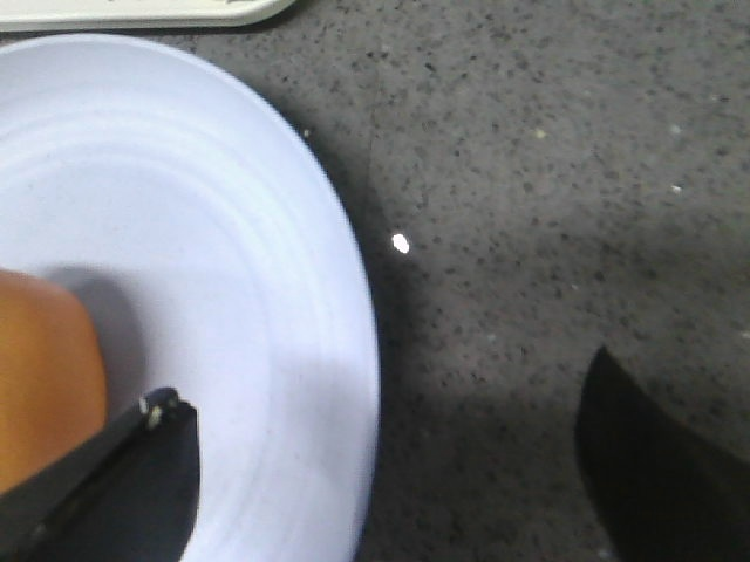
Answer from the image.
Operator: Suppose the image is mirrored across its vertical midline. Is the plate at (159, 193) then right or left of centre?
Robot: right
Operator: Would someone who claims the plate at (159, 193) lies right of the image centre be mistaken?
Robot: yes
